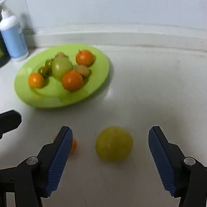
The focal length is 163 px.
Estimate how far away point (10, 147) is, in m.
0.230
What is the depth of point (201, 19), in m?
0.378
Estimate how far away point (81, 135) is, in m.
0.253
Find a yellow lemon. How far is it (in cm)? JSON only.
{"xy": [114, 146], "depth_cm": 19.3}
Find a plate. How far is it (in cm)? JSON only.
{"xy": [90, 83], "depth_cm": 32.1}
